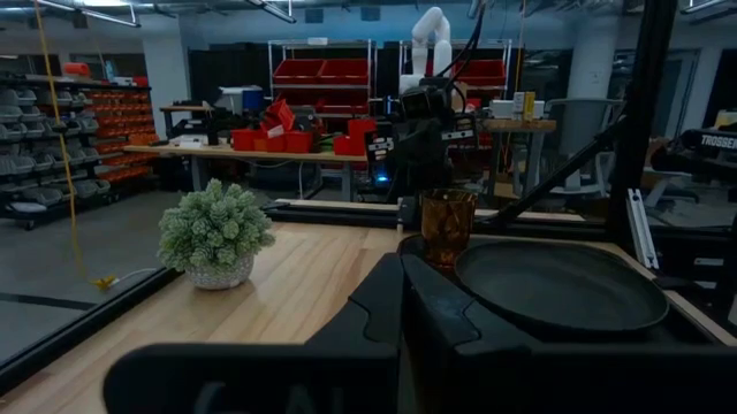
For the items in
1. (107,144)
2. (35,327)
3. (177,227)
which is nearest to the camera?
(177,227)

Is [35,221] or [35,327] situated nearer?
[35,327]

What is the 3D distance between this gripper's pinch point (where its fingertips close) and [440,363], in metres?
0.042

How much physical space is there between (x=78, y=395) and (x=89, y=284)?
7.997ft

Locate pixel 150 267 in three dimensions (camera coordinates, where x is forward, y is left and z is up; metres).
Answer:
(2.491, 1.487, -0.385)

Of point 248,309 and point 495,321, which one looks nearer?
point 495,321

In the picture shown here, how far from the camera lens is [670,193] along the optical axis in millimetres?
3284

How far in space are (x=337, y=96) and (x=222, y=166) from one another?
1.416m

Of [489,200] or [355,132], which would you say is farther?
[489,200]

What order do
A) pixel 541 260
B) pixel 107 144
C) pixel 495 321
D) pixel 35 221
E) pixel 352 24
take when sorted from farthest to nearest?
pixel 352 24 > pixel 107 144 > pixel 35 221 > pixel 541 260 > pixel 495 321

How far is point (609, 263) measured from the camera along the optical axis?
55.7cm

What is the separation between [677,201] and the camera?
327.4 centimetres

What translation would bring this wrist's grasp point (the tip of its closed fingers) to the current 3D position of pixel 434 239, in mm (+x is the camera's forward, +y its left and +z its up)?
(481, -90, -28)

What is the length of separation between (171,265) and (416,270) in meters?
0.471

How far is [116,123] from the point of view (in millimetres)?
4075

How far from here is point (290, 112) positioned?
2493 mm

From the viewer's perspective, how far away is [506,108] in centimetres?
228.4

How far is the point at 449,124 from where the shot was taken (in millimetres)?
580

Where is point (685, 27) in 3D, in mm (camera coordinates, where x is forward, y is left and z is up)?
(4423, -3768, 2199)

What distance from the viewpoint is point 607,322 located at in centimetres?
44.0

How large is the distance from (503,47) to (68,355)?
4.920 meters

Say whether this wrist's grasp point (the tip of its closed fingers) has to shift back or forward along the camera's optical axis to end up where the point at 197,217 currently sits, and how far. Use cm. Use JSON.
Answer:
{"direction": "forward", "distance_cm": 35.7}

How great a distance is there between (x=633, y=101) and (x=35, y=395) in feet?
2.978

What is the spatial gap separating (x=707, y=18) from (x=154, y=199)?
21.970ft

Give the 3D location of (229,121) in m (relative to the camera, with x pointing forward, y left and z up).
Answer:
(2.848, 1.084, 0.683)

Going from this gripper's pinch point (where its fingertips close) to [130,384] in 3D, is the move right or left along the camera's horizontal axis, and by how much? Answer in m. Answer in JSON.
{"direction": "left", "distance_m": 0.032}

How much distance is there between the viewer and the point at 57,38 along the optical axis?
4.408m
